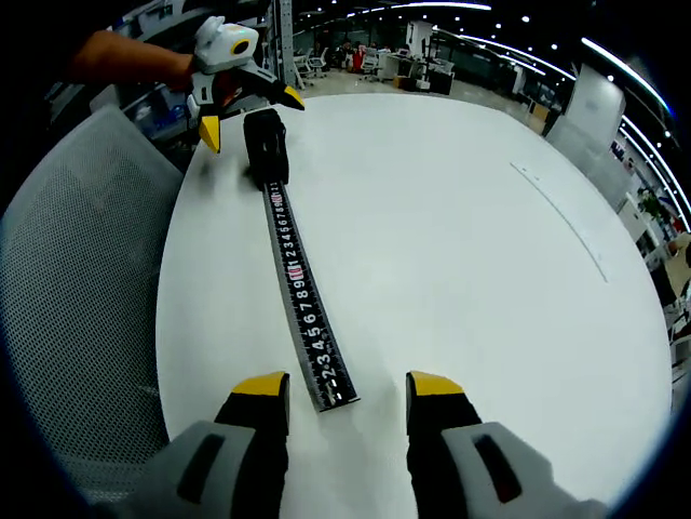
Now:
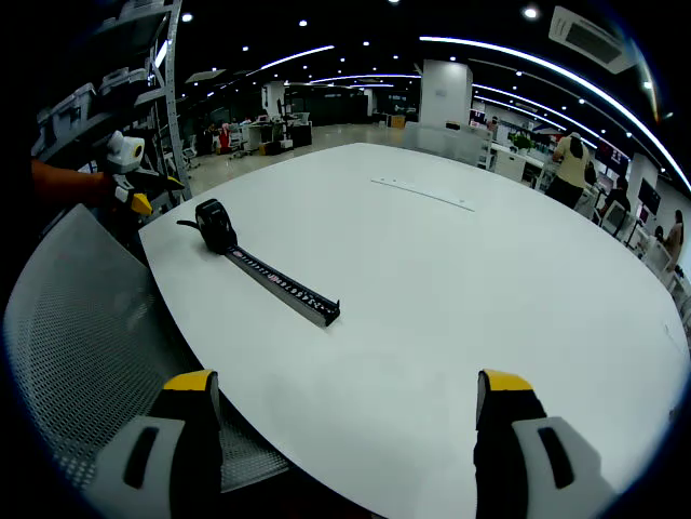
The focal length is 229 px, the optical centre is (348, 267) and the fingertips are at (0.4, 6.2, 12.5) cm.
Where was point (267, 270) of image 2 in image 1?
[290, 236]
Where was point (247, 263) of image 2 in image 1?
[276, 215]
